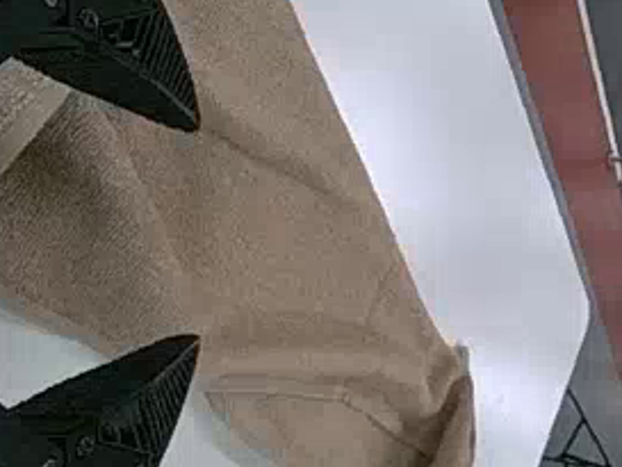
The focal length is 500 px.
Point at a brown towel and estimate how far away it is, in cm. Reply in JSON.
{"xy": [158, 231], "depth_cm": 25.5}
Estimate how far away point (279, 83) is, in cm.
30.1
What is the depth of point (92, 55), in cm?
13.7
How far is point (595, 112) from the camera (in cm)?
311.5
